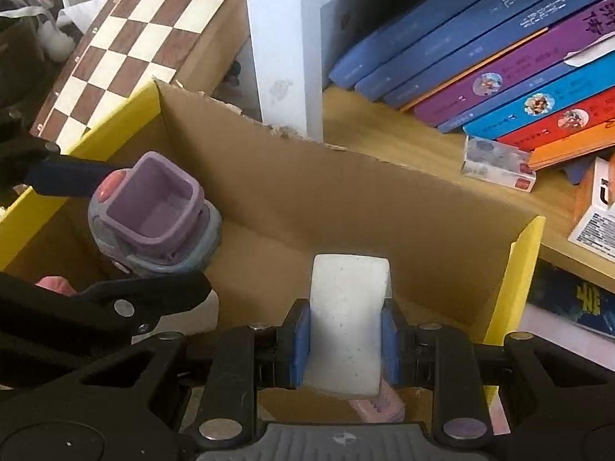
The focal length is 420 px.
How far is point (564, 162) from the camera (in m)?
0.276
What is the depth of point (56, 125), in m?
0.276
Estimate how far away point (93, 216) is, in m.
0.145
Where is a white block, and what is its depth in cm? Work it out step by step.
Location: (350, 287)
Opposite edges: (342, 398), (353, 256)
Apparent size = √((353 - 342)² + (398 - 256)²) = 142 px
Actual size ≈ 5.0 cm
Depth = focal length × actual size / apparent size = 420 × 5.0 / 142 = 14.8 cm
